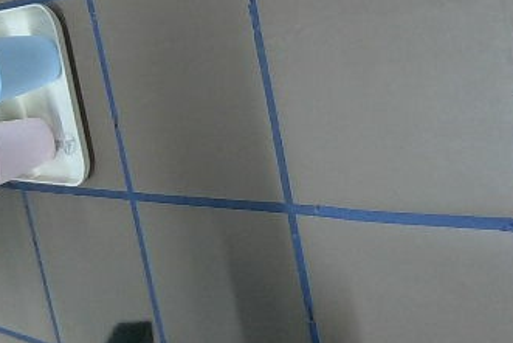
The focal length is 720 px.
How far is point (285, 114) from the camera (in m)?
0.645
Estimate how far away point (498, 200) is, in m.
0.533
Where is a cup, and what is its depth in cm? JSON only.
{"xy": [5, 151], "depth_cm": 84.1}
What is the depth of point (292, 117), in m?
0.642
